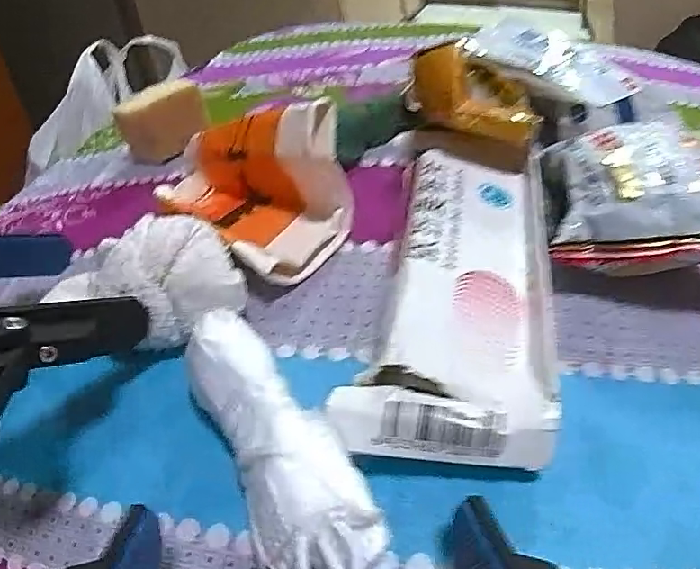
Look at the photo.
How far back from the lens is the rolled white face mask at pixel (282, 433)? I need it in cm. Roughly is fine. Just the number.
12

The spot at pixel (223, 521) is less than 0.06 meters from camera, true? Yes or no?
No.

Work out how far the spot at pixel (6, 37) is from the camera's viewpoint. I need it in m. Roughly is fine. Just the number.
0.78

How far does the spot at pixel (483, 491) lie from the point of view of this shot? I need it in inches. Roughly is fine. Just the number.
5

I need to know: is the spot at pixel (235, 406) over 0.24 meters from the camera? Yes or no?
No.

